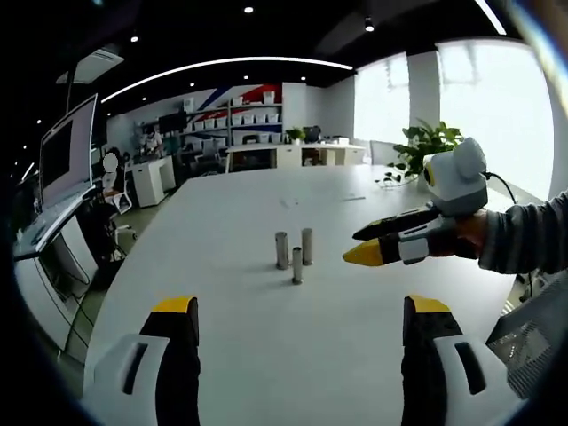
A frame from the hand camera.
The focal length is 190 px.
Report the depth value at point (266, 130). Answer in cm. 474.8 centimetres
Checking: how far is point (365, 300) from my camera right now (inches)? 9.6 inches
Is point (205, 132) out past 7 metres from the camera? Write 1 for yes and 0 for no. 0
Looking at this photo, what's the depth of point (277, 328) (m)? 0.207 metres
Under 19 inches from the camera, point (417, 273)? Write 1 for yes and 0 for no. 1
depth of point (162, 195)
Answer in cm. 286.1 centimetres
